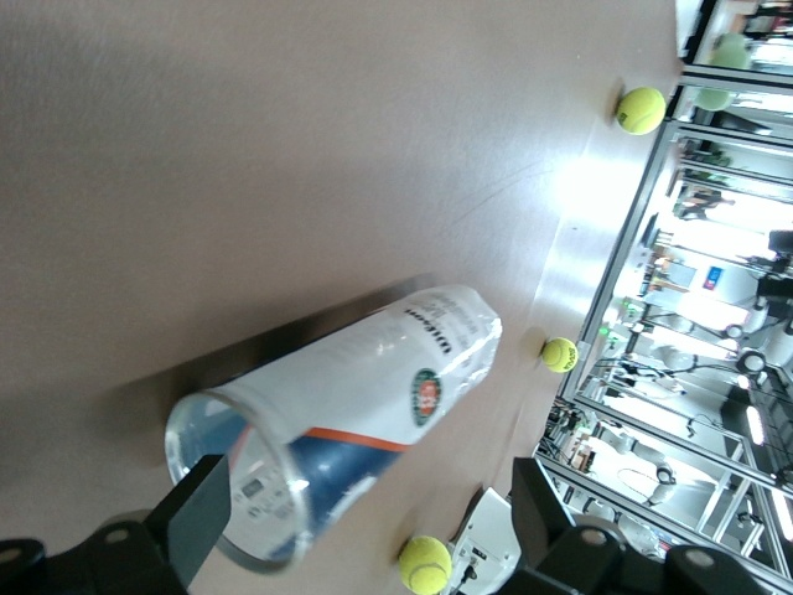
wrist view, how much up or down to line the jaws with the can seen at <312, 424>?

up: 12 mm

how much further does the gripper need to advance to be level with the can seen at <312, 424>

27 mm

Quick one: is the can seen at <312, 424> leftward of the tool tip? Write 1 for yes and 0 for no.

1

